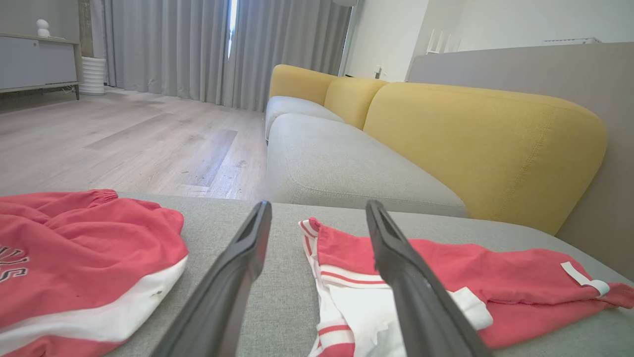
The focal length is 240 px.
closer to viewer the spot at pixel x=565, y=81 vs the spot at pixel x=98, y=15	The spot at pixel x=565, y=81
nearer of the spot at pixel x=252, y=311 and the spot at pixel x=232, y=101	The spot at pixel x=252, y=311
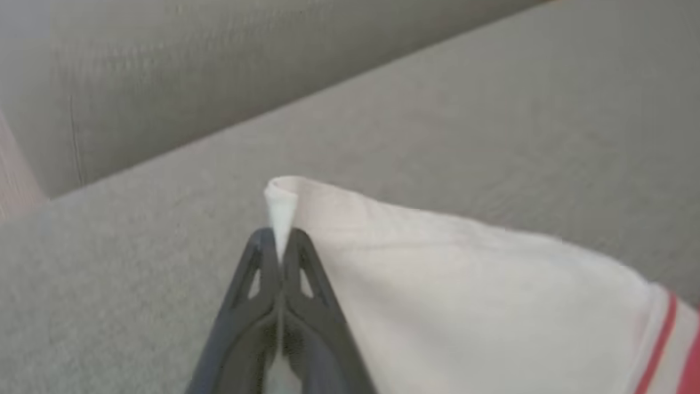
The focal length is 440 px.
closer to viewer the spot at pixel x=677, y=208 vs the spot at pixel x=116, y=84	The spot at pixel x=677, y=208
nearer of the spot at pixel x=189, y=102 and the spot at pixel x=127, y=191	The spot at pixel x=127, y=191
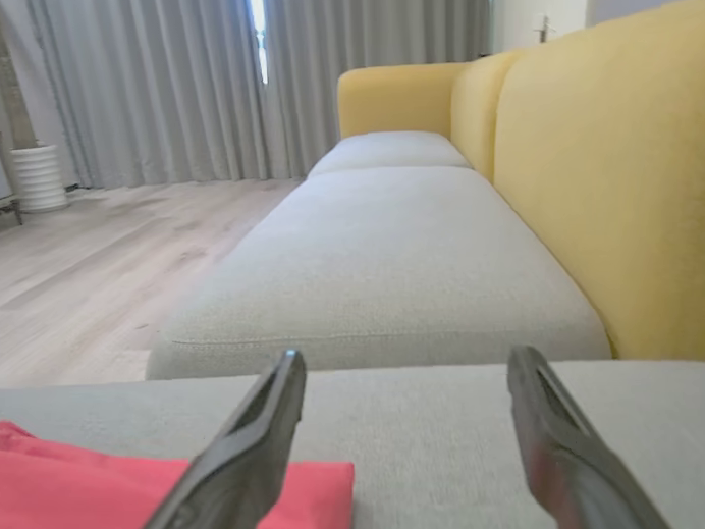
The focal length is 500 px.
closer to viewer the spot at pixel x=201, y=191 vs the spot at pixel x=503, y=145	The spot at pixel x=503, y=145
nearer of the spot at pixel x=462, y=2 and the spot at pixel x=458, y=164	The spot at pixel x=458, y=164
